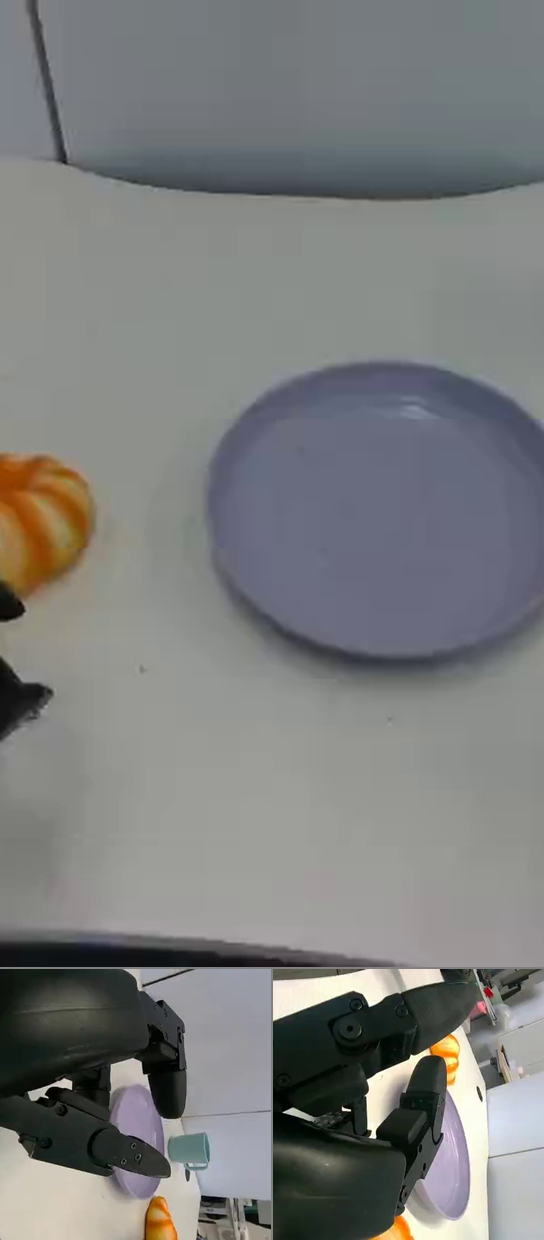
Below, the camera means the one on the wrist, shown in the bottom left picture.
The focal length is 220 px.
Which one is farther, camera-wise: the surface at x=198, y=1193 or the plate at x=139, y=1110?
The surface at x=198, y=1193, I'd say.
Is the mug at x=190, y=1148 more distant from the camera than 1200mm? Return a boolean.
False
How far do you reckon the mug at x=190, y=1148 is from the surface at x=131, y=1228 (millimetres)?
My estimate is 259mm.
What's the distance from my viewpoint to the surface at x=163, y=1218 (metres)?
About 0.423m.
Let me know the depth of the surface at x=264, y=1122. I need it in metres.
Estimated at 0.622m.
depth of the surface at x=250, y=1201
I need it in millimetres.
I'd say 1562mm.
